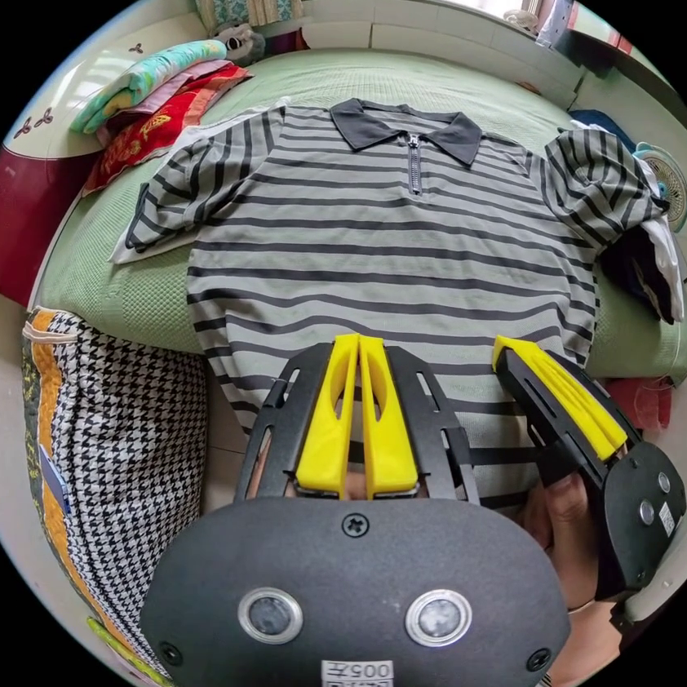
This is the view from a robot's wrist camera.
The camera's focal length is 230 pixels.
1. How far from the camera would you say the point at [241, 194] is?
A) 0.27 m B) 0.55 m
A
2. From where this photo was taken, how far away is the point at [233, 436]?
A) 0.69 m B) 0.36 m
A
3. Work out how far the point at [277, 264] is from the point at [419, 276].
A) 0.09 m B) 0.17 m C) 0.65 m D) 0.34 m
B
